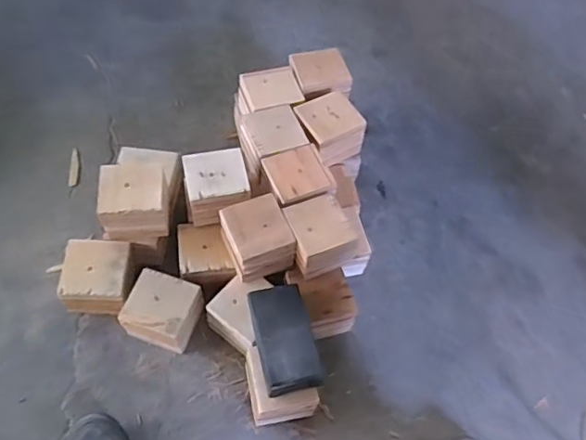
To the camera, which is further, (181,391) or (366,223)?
(366,223)

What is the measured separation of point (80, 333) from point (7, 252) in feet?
0.669

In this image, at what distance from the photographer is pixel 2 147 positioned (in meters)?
1.049

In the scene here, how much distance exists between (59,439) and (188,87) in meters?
0.713

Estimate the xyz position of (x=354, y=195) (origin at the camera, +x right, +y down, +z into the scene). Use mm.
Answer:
(104, -42, 924)

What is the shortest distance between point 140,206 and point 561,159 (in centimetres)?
81.9

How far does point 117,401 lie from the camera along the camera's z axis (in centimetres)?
80.2

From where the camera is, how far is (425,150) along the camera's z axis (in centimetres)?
108.1

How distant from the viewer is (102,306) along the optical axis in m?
0.818

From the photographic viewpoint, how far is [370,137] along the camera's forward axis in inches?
43.29

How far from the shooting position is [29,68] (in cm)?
114.8

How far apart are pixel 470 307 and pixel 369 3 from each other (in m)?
0.818

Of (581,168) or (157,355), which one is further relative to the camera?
(581,168)

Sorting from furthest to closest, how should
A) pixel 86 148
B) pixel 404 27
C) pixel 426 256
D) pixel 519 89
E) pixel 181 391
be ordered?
pixel 404 27
pixel 519 89
pixel 86 148
pixel 426 256
pixel 181 391

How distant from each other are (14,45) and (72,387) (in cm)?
76.2

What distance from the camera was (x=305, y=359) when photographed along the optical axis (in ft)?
2.370

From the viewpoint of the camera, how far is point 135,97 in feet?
3.744

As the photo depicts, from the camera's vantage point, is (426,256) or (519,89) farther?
(519,89)

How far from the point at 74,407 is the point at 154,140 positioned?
1.692ft

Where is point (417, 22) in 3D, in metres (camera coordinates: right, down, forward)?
(0.296, -0.467, 1.295)

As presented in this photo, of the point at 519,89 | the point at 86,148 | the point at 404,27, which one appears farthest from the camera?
the point at 404,27

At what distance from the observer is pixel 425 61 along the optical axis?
1.272 metres

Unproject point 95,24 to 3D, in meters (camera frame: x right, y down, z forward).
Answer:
(-0.446, -0.442, 1.233)
